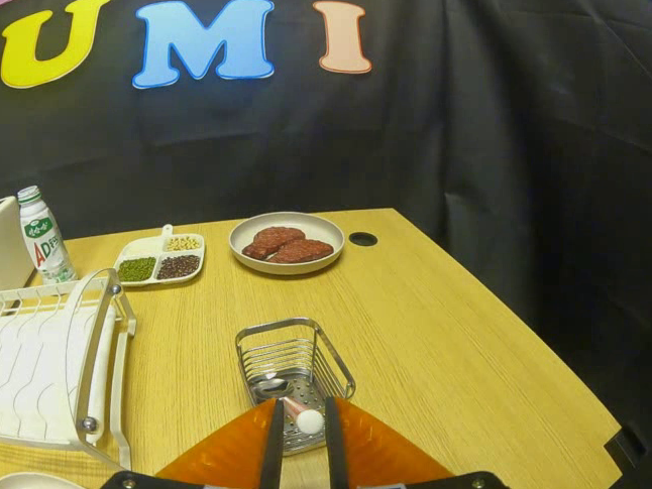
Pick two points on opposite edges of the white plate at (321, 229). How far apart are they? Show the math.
Real size ~ 20.4 cm
Edges: (229, 243), (343, 243)
Size in pixels = 343 - 229 = 114 px
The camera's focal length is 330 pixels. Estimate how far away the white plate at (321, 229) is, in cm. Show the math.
Distance = focal length * real size / size in pixels = 330 * 20.4 / 114 = 59.1 cm
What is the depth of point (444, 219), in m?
0.979
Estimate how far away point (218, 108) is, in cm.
70.0
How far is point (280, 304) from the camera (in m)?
0.458
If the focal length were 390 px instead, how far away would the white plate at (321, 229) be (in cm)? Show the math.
Distance = focal length * real size / size in pixels = 390 * 20.4 / 114 = 69.8 cm
